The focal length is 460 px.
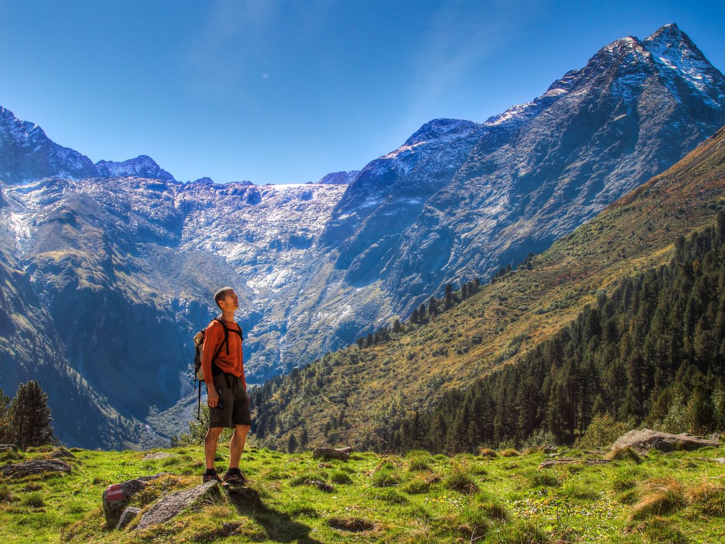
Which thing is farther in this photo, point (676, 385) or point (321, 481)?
point (676, 385)

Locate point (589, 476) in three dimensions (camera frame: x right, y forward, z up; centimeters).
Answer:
(627, 1277, -567)

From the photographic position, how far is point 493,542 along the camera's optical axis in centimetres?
782

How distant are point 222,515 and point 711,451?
675 inches

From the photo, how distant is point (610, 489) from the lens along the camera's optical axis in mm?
10884

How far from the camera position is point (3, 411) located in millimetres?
48660

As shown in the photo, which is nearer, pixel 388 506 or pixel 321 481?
pixel 388 506

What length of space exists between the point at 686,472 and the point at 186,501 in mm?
13176

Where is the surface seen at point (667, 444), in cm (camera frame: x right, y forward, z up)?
(1208, 1833, -684)

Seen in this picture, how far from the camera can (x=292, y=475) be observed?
50.2ft

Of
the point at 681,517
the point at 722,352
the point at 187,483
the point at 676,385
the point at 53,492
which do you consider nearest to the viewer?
the point at 681,517

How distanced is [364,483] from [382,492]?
1.99 m

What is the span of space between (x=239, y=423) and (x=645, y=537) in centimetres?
897

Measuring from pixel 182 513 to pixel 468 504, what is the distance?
620cm

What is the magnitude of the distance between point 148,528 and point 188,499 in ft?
3.41

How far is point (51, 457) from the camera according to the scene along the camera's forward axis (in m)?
20.3

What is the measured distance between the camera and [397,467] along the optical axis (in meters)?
16.2

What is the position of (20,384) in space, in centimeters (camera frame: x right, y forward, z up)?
(-4223, 5664, -1392)

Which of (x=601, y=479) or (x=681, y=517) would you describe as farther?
(x=601, y=479)

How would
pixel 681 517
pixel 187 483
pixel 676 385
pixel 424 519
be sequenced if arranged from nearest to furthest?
pixel 681 517
pixel 424 519
pixel 187 483
pixel 676 385

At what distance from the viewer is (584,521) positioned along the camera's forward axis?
8868 mm

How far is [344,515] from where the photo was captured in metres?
10.5

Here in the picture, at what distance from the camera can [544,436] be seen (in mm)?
73520
